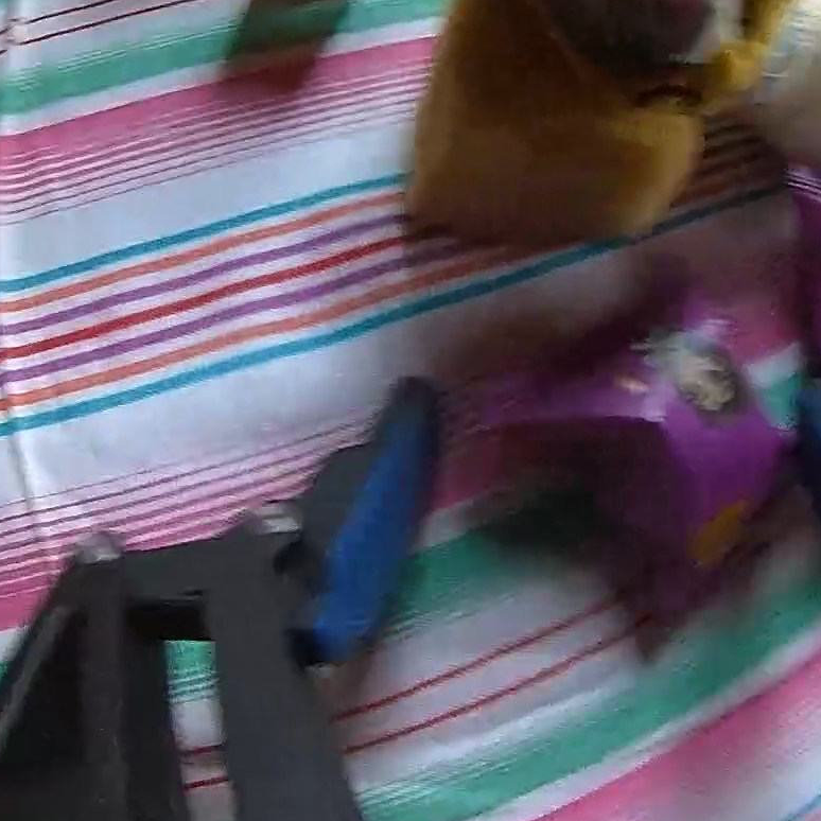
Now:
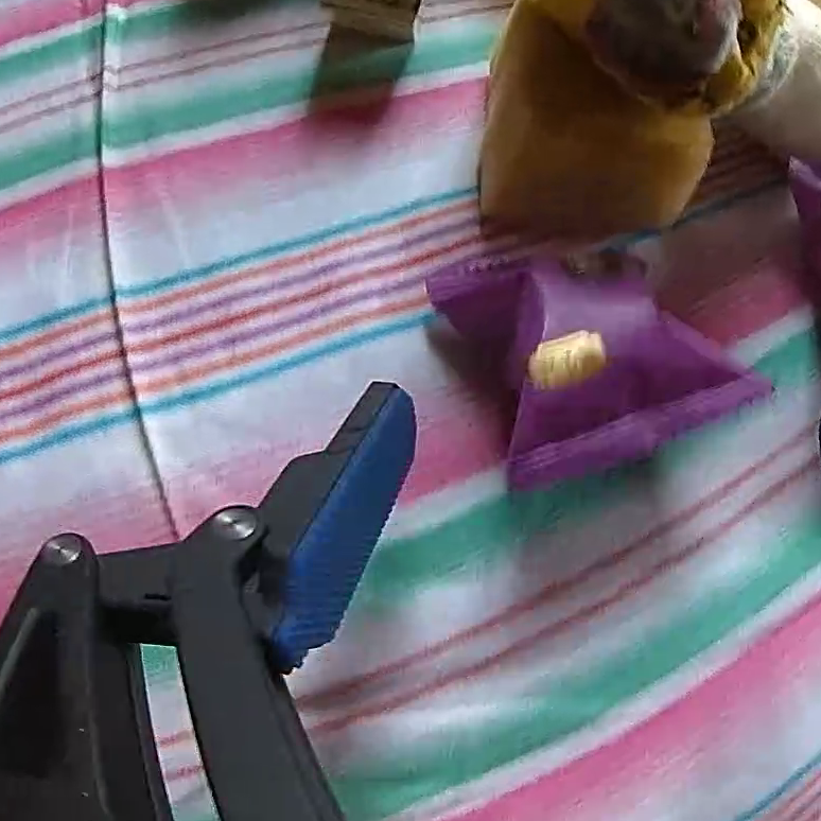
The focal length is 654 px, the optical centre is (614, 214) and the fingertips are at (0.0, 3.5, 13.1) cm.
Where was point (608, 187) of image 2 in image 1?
[556, 188]
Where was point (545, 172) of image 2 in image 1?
[475, 166]
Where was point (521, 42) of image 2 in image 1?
[465, 1]
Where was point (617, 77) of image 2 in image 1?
[574, 54]
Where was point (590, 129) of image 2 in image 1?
[534, 118]
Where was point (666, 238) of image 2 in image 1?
[636, 250]
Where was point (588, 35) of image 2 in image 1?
out of view
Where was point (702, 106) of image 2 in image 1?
[683, 100]
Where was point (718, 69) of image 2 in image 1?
[704, 55]
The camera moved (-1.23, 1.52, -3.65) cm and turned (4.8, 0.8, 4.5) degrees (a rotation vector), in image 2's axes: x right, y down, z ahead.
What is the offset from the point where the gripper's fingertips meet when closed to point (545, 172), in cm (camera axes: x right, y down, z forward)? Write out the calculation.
Match in image 1: (475, 166)
Lens distortion: small
Without the rotation = (475, 166) rotated by (-4.8, -0.8, -4.5) degrees = (465, 232)
Parallax in x = 465 − 545 = -80 px
Pixels from centre = 465 − 614 = -149 px
Depth = (focal length × move right − pixels from centre × move ahead) ÷ parallax = (654 × (-1.23) − (-149) × (-3.65)) ÷ (-80) = (-804.42 − 543.85) ÷ (-80) = -1348.27 ÷ (-80) = 16.9 cm
Right of the camera = (x − centre x) × depth ÷ focal length = (545 − 614) × 16.9 ÷ 654 = -1.8 cm
Down from the camera = (y − centre y) × depth ÷ focal length = (172 − 214) × 16.9 ÷ 654 = -1.1 cm
From the fingertips = (right, down, depth) − fingertips = (-1.8, -1.1, 16.9) − (0.0, 3.5, 13.1) = (-1.8, -4.6, 3.8) cm
Would closing now pinch that exact spot? no
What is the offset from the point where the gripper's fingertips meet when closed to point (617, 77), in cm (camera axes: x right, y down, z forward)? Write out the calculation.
Match in image 1: (574, 54)
Lens distortion: small
Without the rotation = (574, 54) rotated by (-4.8, -0.8, -4.5) degrees = (555, 115)
Parallax in x = 555 − 617 = -62 px
Pixels from centre = 555 − 614 = -59 px
Depth = (focal length × move right − pixels from centre × move ahead) ÷ parallax = (654 × (-1.23) − (-59) × (-3.65)) ÷ (-62) = (-804.42 − 215.35) ÷ (-62) = -1019.77 ÷ (-62) = 16.4 cm
Right of the camera = (x − centre x) × depth ÷ focal length = (617 − 614) × 16.4 ÷ 654 = 0.1 cm
Down from the camera = (y − centre y) × depth ÷ focal length = (77 − 214) × 16.4 ÷ 654 = -3.4 cm
From the fingertips = (right, down, depth) − fingertips = (0.1, -3.4, 16.4) − (0.0, 3.5, 13.1) = (0.1, -6.9, 3.3) cm
Would closing now pinch that exact spot? no
